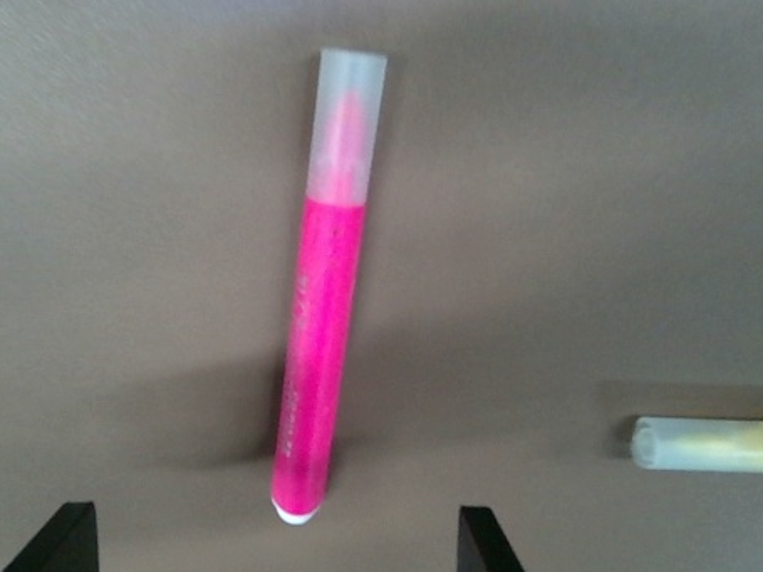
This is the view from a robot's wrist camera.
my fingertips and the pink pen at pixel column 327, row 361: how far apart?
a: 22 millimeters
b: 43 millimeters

b

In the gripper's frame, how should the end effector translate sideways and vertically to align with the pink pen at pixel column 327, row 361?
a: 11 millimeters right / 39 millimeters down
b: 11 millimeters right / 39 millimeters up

b

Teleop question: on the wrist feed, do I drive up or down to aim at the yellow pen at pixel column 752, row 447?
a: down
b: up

b

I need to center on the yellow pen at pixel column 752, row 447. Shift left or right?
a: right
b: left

a

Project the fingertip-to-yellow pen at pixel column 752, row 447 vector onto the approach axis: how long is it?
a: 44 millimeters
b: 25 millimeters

b

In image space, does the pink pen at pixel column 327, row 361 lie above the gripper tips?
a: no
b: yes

b

